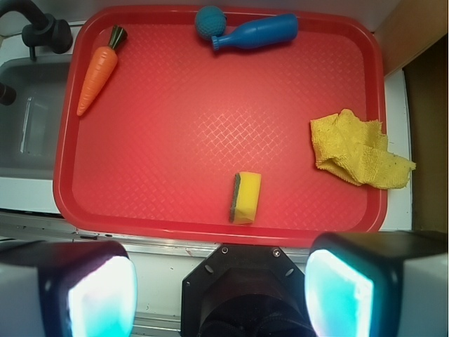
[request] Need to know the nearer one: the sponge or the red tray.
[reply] the sponge
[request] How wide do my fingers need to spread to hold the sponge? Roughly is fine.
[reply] 0.03 m
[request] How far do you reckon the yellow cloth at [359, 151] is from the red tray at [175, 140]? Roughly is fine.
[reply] 0.24 m
